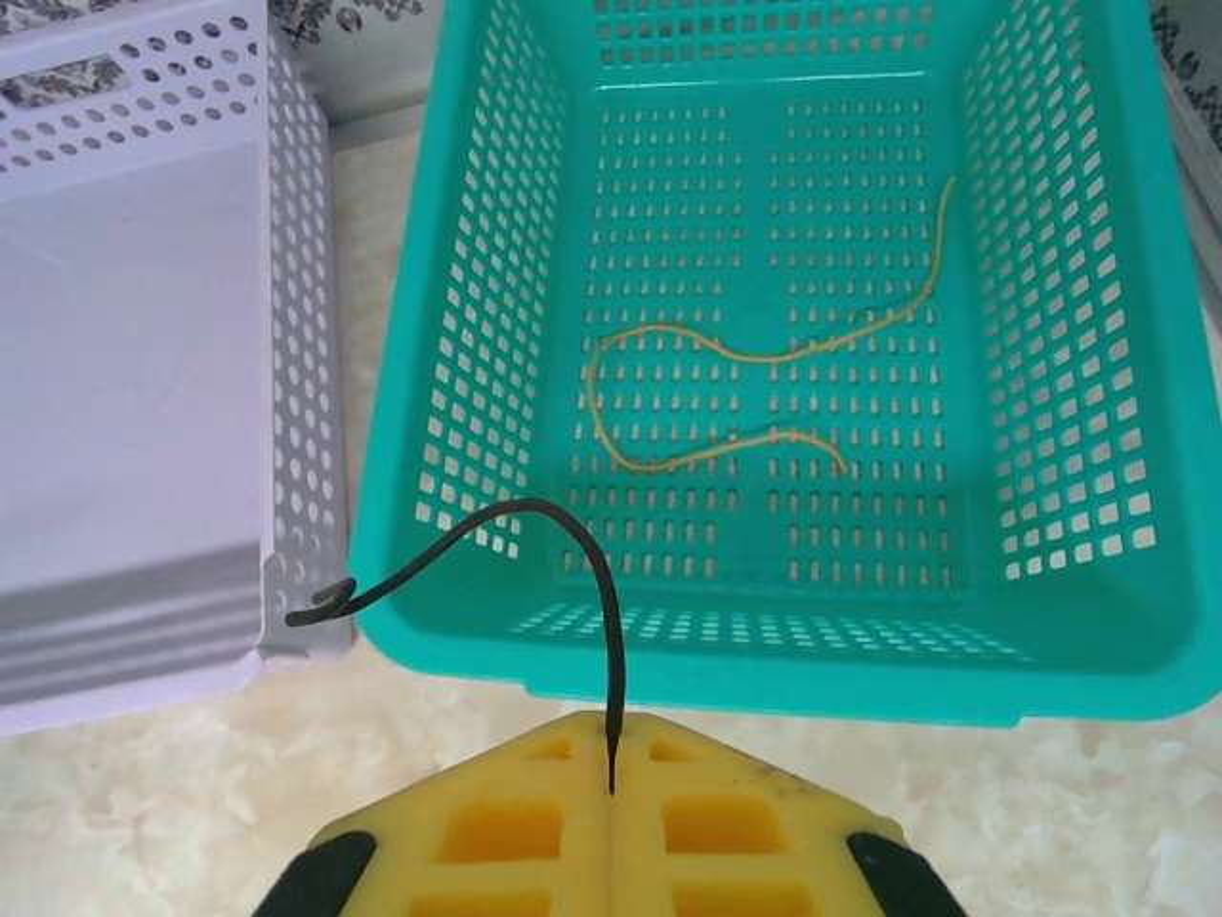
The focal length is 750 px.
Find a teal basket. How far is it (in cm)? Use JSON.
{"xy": [718, 167], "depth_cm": 38.6}
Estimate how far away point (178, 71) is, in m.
0.396
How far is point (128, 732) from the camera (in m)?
0.343
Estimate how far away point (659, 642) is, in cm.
23.7
